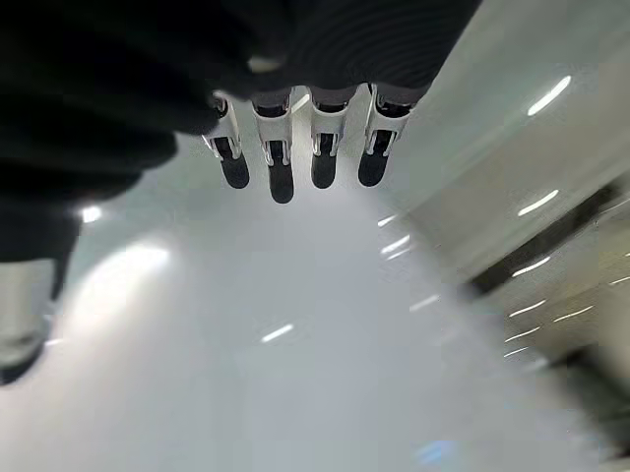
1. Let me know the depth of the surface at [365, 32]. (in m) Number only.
0.062
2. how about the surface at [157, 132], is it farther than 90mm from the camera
no
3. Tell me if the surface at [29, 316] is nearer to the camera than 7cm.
no
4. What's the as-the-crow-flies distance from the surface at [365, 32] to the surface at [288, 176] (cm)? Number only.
11.5
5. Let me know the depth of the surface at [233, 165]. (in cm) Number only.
15.7
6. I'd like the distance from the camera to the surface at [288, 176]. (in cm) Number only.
17.6
